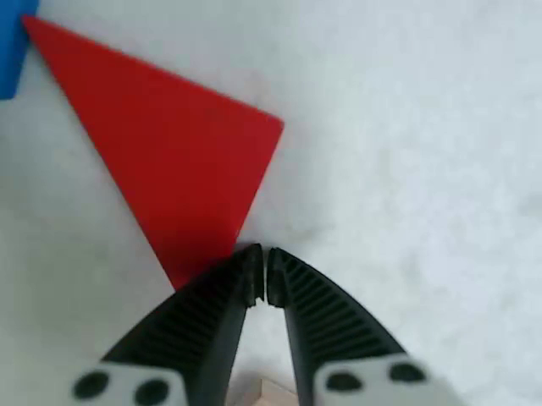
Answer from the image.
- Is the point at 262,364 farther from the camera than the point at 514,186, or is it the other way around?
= point at 262,364
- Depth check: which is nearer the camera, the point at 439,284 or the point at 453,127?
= point at 453,127
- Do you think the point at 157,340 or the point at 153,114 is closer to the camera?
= point at 157,340
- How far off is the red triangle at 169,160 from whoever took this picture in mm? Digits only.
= 118
